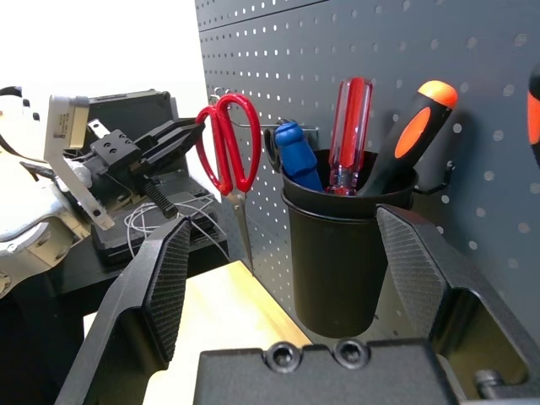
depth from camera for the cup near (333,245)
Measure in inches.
9.4in
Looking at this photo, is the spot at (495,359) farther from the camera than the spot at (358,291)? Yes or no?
no
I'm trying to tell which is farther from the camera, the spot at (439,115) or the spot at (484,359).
the spot at (439,115)
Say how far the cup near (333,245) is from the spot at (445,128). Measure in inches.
4.2in
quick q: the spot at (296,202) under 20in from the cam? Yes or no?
yes
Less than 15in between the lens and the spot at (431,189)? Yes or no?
yes
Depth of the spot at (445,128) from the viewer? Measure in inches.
8.5in
